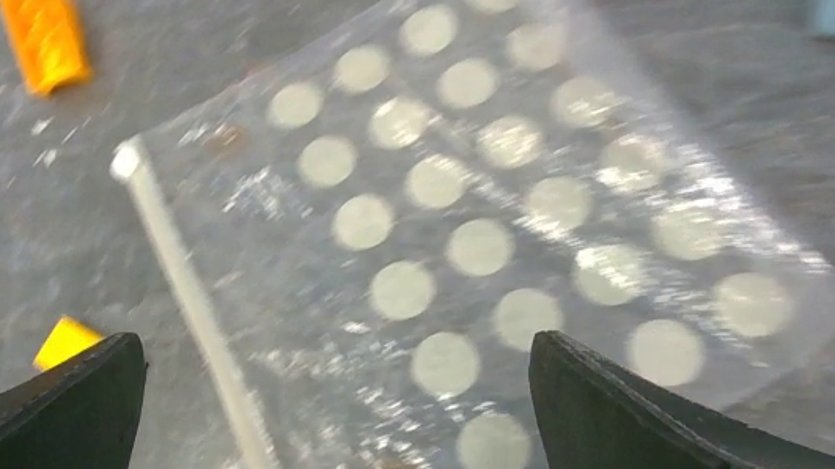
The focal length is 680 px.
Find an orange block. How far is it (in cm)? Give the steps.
Pixel: (38, 11)
Opposite edges: (12, 45), (78, 21)
Apparent span = √((78 − 12)² + (45 − 21)²) = 70 px
True span ≈ 4.1 cm
Distance from the camera = focal length × true span / apparent span = 680 × 4.1 / 70 = 39.8 cm
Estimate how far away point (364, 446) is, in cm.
29.9
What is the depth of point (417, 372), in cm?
30.6
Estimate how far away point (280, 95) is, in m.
0.377
